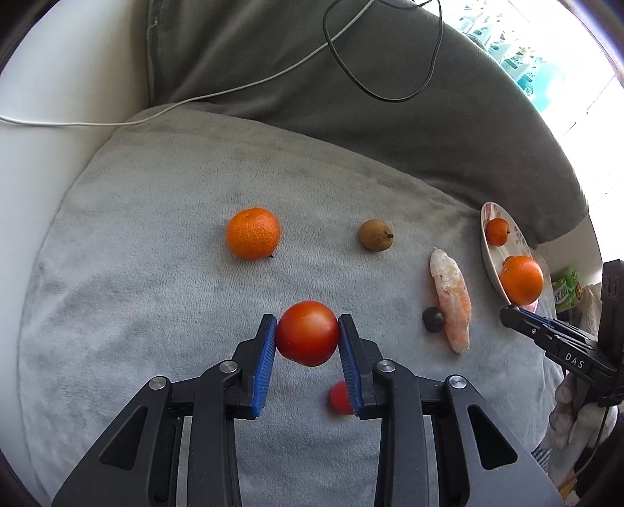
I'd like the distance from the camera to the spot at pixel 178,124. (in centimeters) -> Roughly 19.6 centimeters.
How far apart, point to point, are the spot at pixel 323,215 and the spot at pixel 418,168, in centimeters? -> My estimate is 19.2 centimeters.
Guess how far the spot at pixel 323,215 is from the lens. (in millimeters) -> About 204 millimeters.
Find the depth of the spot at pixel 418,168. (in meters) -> The depth is 0.296 meters.
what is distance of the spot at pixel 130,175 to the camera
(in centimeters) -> Somewhere near 16.1 centimeters.
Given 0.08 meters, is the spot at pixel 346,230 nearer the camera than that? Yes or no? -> No.
